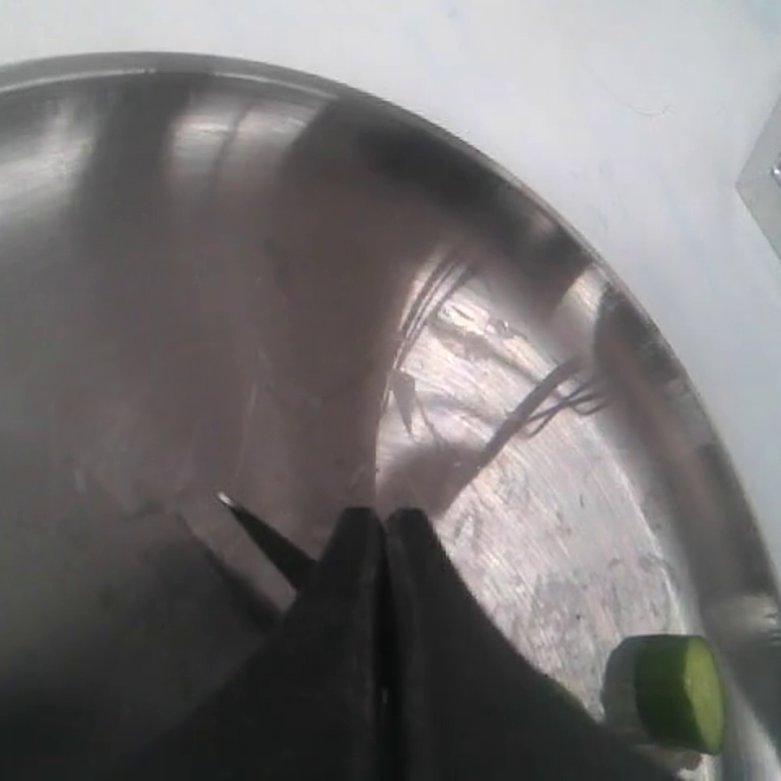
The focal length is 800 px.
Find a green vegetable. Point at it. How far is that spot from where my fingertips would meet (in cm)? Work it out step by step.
Where the fingertips would meet: pixel (384, 567), depth ~ 12.0 cm
Green vegetable: pixel (677, 687), depth ~ 18.3 cm
Ahead = object depth - fingertip depth = 18.3 - 12.0 = 6.3 cm
Right of the fingertips ~ 6.7 cm
Down from the fingertips ~ 4.4 cm
Distance = sqrt(ahead**2 + right**2 + down**2) = sqrt(6.3**2 + 6.7**2 + 4.4**2) = 10.2 cm
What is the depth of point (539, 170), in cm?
24.9
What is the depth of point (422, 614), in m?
0.086
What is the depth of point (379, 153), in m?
0.183
